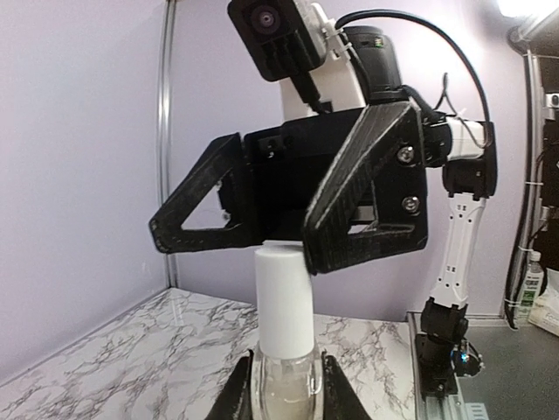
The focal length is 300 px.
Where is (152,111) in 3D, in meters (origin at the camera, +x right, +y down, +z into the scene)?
(-0.400, -0.313, 0.792)

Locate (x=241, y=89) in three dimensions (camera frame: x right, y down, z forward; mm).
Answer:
(-118, -341, 747)

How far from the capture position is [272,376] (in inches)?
3.01

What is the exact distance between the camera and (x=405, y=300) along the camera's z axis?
2.348ft

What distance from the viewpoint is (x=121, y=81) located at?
25.89 inches

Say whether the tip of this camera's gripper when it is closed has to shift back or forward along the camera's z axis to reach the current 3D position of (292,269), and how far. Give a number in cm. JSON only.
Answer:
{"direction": "back", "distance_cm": 1.8}

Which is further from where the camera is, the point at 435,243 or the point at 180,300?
the point at 180,300

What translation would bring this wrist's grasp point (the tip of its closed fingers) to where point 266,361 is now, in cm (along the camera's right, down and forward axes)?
(-0.6, -1.0, -1.3)

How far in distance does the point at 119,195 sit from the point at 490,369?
0.966 meters

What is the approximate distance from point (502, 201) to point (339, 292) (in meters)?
0.489

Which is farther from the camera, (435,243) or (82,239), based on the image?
(435,243)

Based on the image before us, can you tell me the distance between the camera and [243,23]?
0.125m

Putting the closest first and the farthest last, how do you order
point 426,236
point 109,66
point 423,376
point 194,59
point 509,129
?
point 426,236, point 423,376, point 509,129, point 109,66, point 194,59

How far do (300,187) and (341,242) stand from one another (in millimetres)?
80

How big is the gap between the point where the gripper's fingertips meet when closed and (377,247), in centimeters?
5.3

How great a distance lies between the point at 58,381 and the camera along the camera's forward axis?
1.276 ft

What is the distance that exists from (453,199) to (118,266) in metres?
0.799

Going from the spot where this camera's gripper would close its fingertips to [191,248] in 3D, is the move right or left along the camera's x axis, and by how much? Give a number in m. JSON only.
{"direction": "left", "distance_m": 0.044}

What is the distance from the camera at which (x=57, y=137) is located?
1.647ft

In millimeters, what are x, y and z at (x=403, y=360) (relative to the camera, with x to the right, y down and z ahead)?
(239, 291, 510)

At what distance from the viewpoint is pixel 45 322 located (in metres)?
0.475

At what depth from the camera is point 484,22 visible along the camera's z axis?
51.0 cm

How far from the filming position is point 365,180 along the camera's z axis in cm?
9.1

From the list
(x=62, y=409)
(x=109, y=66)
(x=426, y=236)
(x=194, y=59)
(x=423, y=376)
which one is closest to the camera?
(x=426, y=236)

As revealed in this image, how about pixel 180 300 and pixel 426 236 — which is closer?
pixel 426 236

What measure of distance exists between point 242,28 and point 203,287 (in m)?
0.857

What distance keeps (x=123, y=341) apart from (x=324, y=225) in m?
0.673
